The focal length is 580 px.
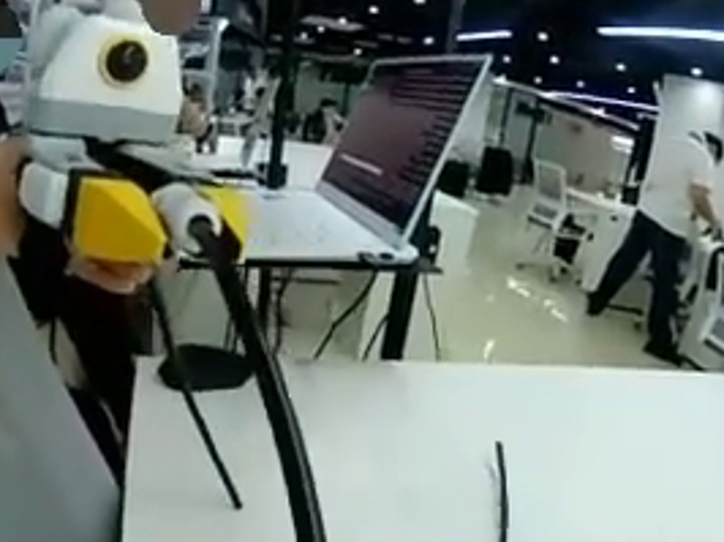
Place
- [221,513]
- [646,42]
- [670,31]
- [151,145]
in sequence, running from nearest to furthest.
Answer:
[151,145], [221,513], [670,31], [646,42]

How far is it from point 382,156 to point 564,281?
13.796 feet

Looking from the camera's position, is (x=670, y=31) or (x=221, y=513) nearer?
(x=221, y=513)

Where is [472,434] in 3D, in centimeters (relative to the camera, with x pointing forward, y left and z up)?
(58.1, -11.8, -16.9)

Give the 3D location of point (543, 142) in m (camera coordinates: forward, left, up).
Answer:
(5.635, -1.838, 1.377)

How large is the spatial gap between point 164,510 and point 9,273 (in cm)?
21.3

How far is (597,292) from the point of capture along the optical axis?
386.3 centimetres

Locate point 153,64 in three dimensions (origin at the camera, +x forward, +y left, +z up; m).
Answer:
(0.253, 0.096, 0.104)

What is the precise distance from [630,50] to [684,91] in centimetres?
72.6

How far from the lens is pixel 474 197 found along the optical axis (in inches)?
232.63

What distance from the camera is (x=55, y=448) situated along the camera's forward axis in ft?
1.12

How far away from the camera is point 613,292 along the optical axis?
3.76 m

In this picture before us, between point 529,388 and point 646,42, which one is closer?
point 529,388

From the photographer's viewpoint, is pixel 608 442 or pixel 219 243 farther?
pixel 608 442

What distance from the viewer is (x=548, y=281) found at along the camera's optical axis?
4.57m

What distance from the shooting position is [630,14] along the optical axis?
15.221ft

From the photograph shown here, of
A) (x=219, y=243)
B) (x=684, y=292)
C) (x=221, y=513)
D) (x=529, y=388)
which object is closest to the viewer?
(x=219, y=243)

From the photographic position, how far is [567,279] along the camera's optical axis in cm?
466.3

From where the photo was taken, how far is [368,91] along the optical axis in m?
0.89

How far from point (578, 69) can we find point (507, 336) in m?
3.82

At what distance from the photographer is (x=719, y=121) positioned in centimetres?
513.0

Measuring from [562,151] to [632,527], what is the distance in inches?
220.29

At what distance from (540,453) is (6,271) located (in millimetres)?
525
